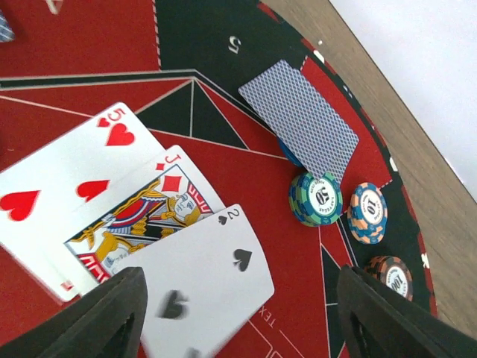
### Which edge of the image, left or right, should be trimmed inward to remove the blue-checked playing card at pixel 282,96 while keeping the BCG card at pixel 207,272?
right

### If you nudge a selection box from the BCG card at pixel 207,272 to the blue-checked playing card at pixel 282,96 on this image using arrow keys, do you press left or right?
right

